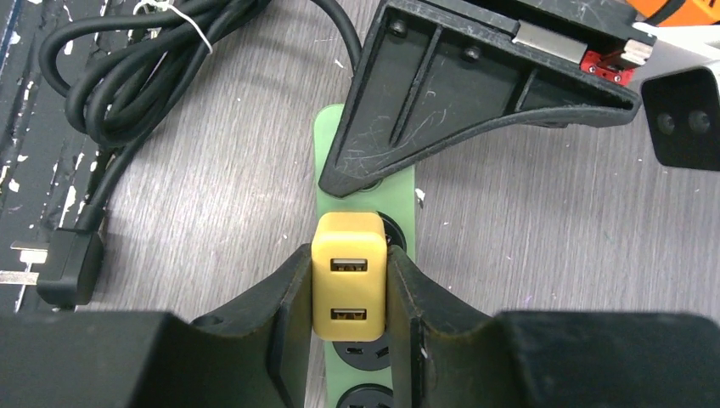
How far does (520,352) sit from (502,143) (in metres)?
0.27

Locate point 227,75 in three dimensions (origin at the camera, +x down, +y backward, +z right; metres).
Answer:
(-0.086, -0.235, -0.082)

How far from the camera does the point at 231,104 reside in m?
0.23

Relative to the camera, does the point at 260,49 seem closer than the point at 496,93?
No

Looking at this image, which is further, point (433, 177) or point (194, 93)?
point (433, 177)

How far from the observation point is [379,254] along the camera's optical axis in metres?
0.12

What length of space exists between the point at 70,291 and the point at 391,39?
19.5 cm

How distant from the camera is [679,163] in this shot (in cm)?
16.1

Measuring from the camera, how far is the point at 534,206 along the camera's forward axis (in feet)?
0.91

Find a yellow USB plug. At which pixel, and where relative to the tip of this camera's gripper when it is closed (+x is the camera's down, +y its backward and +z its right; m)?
(348,274), offset (0.004, 0.026, 0.001)

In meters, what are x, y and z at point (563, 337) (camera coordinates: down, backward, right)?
(0.011, -0.032, 0.018)

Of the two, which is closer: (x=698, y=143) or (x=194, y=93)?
(x=698, y=143)

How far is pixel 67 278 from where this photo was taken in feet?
0.60

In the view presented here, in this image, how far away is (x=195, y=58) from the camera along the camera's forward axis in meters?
0.21

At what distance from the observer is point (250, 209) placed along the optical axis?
23.3 centimetres

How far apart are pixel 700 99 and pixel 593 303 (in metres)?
0.19

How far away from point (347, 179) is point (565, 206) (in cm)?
20.6

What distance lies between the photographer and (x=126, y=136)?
0.19 m
